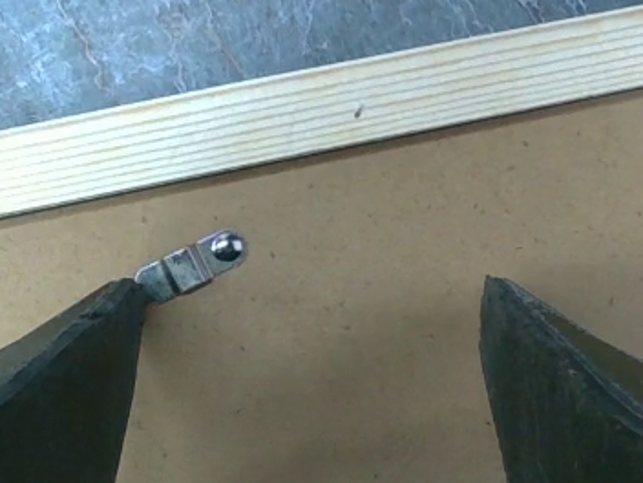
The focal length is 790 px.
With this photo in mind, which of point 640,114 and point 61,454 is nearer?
point 61,454

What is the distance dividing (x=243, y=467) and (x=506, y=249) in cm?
6.9

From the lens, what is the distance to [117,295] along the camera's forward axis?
0.436 feet

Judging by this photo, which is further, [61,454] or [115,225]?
[115,225]

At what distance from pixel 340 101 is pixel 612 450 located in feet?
0.30

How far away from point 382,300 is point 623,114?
6.3 centimetres

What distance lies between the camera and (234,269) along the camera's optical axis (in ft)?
0.53

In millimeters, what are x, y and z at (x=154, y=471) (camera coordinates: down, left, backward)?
(46, 34, -162)

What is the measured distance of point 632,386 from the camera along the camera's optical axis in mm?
93

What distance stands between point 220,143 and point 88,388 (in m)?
0.06

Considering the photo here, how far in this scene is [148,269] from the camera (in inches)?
6.19

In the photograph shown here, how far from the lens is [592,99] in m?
0.16

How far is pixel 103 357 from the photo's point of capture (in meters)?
0.12

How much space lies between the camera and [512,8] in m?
0.17

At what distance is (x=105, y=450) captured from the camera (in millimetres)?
126

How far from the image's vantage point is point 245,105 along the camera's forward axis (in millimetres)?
154

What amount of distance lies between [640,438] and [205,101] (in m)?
0.10

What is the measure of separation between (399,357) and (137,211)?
0.06 metres

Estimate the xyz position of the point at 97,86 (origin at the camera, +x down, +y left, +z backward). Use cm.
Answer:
(-3.2, 4.7, -16.2)

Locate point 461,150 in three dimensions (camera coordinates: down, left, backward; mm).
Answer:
(-19, -29, -161)
